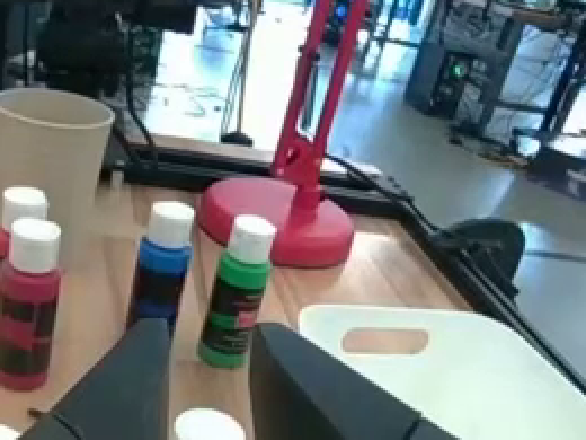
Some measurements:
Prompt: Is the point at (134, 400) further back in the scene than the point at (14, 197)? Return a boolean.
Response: False

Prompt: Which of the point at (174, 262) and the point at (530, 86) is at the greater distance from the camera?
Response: The point at (530, 86)

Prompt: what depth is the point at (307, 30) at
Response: ~64.3 cm

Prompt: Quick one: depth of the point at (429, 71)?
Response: ~547.3 cm

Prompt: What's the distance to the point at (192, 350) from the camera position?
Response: ~49.0 cm

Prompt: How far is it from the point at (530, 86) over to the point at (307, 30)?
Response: ~501.0 cm

